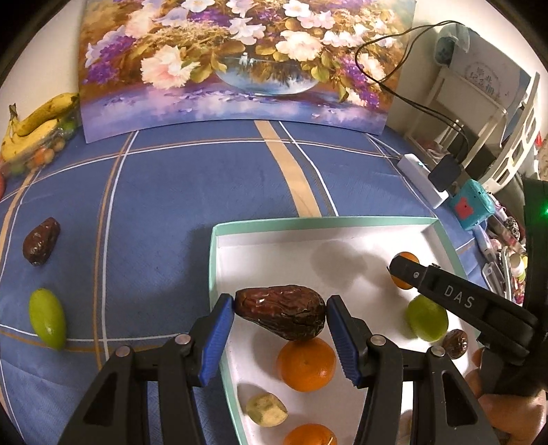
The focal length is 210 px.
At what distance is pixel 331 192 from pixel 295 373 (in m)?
0.192

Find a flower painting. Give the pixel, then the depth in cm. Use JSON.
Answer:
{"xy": [240, 61], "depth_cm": 24.4}

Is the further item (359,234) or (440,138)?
(440,138)

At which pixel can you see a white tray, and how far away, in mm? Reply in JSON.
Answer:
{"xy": [214, 262], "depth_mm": 138}

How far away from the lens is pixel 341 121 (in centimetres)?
36.3

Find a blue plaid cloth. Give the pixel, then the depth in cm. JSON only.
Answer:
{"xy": [177, 213], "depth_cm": 18.1}

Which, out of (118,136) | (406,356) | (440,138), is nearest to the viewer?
(406,356)

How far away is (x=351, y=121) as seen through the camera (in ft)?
1.209

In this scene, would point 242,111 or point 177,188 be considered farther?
point 242,111

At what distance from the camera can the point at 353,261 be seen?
190mm

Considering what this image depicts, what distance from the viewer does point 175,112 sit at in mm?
264

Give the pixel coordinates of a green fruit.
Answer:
[47,318]

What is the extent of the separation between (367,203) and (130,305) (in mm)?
269

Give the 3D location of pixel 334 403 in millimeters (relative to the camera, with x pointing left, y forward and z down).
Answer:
(-45, 109, 131)

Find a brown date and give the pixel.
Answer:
[41,241]

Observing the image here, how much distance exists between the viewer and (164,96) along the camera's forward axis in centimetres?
24.1

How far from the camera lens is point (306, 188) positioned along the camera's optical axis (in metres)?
0.231

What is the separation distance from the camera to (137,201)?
0.588ft

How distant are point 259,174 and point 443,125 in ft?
2.553

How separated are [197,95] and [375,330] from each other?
1.185ft

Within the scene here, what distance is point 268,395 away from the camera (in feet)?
0.322

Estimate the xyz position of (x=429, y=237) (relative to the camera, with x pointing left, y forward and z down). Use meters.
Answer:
(-0.217, 0.239, 0.016)
